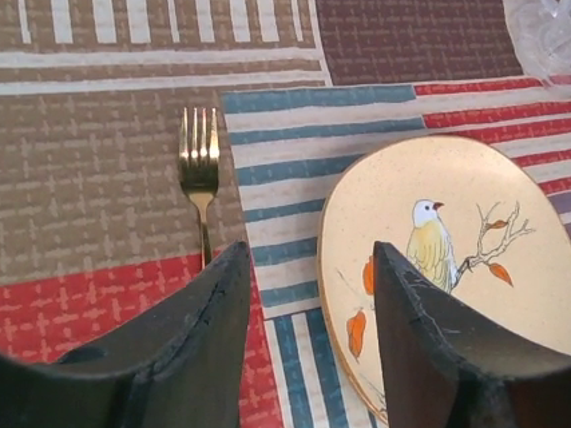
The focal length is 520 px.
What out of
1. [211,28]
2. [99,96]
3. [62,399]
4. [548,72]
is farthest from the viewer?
[548,72]

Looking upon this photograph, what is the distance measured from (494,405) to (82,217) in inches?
11.09

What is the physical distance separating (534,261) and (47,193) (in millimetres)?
321

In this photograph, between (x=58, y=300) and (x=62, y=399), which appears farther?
(x=58, y=300)

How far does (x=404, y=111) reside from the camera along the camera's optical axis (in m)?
0.382

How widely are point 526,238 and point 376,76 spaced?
162 millimetres

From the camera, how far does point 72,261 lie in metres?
0.290

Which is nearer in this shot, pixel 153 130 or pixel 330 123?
pixel 153 130

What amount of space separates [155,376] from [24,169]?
267 millimetres

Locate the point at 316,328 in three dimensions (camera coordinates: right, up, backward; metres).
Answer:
(0.019, -0.069, -0.318)

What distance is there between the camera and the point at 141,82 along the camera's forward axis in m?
0.329

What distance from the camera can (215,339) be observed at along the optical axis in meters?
0.099

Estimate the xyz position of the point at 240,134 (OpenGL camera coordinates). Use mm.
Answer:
(-29, 52, -338)

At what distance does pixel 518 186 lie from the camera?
371 mm

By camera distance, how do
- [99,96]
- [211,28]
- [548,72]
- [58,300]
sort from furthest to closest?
[548,72] > [211,28] > [99,96] > [58,300]

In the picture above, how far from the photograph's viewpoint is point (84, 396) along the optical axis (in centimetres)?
4.7

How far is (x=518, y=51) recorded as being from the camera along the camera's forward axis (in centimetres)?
43.4

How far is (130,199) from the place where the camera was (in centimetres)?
30.8

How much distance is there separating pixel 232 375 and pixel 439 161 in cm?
28.0

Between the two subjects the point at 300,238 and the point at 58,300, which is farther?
the point at 300,238

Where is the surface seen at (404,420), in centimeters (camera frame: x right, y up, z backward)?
(2.3, -3.9, -9.9)

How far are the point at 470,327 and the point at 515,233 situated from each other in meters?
0.312

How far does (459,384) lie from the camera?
5.9cm
